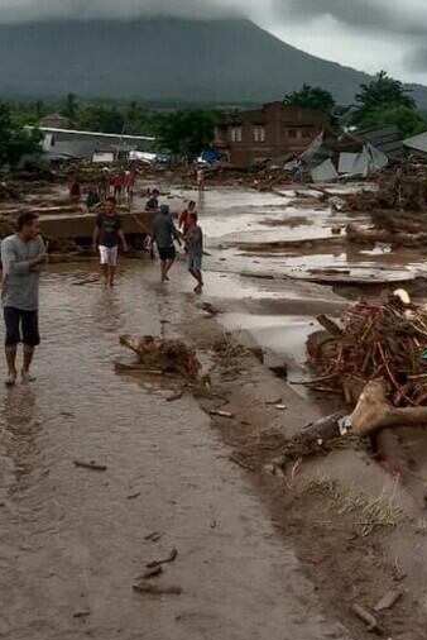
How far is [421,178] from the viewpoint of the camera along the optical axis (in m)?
34.2

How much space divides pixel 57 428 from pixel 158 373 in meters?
2.26

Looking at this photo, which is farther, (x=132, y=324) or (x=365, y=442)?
(x=132, y=324)

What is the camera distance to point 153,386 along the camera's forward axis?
400 inches

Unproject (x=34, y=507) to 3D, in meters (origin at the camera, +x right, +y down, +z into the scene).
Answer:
(-1.31, 1.36, 6.76)

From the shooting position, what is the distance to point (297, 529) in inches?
257

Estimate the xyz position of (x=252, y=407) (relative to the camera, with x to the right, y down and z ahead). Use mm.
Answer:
(416, 911, 9409)

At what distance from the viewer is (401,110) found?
67150 millimetres

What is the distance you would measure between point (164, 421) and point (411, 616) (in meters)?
4.04

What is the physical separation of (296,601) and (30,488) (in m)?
2.53

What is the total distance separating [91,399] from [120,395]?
354 mm

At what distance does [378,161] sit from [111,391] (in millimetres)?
42162

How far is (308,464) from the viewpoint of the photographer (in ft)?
25.5

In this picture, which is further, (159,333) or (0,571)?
(159,333)

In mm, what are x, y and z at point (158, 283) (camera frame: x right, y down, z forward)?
(-1111, -753, 17766)

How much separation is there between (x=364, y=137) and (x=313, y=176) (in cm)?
449

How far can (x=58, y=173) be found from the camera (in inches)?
2019

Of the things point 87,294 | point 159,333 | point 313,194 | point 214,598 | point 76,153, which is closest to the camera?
point 214,598

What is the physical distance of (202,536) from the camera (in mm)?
6352

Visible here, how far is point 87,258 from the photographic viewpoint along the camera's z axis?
21417 mm

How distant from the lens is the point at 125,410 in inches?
363

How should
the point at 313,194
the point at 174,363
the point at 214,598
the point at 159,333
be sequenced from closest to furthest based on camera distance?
the point at 214,598 → the point at 174,363 → the point at 159,333 → the point at 313,194

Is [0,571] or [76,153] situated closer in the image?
[0,571]
